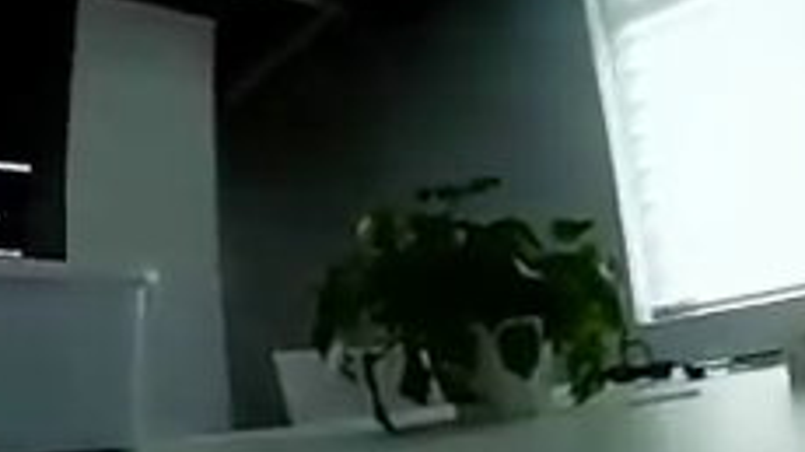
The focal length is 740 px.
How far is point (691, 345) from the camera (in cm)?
216.1
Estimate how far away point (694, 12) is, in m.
2.383
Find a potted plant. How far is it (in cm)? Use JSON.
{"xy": [481, 303], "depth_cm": 89.5}
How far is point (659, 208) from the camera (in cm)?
239.4
